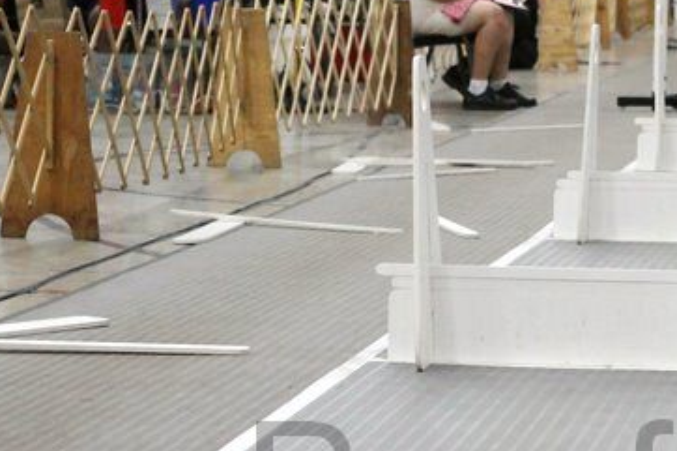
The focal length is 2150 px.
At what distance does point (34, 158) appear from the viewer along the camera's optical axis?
28.4ft

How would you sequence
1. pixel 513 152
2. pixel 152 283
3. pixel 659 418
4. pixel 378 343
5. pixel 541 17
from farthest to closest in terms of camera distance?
pixel 541 17 > pixel 513 152 > pixel 152 283 > pixel 378 343 > pixel 659 418

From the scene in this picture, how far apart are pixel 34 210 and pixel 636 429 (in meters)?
4.14

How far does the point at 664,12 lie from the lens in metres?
9.89

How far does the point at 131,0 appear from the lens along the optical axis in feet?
50.4

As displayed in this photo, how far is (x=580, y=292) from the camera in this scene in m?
5.77

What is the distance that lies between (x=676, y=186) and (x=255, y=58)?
11.5 feet

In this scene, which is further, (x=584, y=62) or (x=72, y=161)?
(x=584, y=62)

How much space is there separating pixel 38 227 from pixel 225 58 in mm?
2415

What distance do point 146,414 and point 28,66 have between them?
3.73 m

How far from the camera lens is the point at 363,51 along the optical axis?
45.8 ft

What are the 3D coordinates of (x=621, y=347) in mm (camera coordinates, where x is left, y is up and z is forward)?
(-766, -328, 5786)

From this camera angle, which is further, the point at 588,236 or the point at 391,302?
the point at 588,236

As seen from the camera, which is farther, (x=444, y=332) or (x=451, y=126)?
(x=451, y=126)

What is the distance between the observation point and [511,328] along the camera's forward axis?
5.82 m

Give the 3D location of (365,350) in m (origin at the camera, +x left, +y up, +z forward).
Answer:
(-0.08, -0.36, 6.10)

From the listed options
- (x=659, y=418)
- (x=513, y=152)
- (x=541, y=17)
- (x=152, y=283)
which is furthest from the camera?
(x=541, y=17)

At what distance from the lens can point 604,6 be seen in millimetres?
21428

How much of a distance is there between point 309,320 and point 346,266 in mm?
1213

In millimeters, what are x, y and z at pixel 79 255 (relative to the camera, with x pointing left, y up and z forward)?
(974, -114, 8170)

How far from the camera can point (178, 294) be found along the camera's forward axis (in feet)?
23.7

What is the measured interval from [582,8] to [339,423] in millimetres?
16309

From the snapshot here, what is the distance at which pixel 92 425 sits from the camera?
513cm
